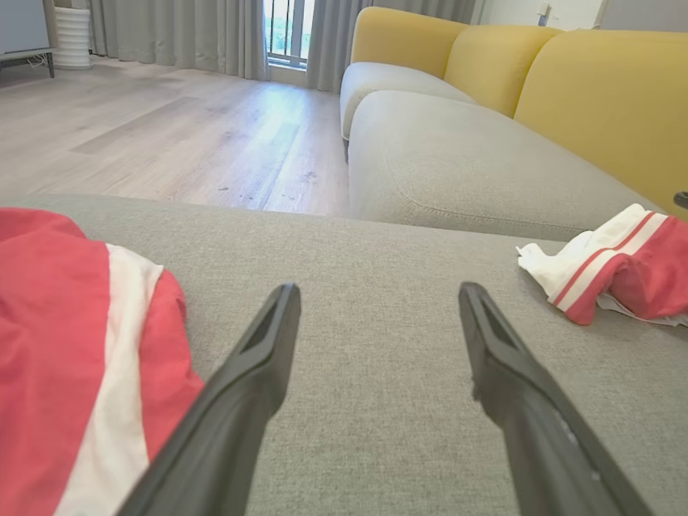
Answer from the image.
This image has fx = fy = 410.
camera to the spot at pixel [596, 111] distance pls
[centimetres]
Answer: Around 102.3 centimeters
How much extra depth does the spot at pixel [9, 230] have over the spot at pixel [348, 363], in centimetres?
Answer: Around 5.1 centimeters
Of the two, the spot at pixel [562, 349] and the spot at pixel [10, 148], which one is farther back?
Answer: The spot at pixel [10, 148]
Quick one: depth of the spot at pixel [427, 65], in centimetres?
Answer: Around 250.6 centimeters
